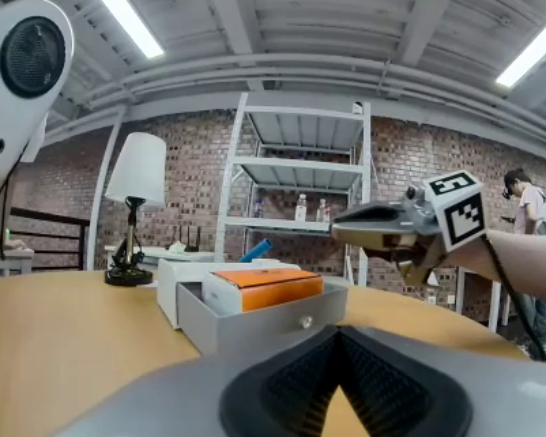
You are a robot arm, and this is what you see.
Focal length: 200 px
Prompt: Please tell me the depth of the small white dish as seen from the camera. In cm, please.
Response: not found

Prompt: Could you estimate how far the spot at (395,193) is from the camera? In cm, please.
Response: 177.7

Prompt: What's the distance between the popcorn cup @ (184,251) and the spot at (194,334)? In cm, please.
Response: no popcorn cup in this image

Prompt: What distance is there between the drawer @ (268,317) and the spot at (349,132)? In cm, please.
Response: 168.1

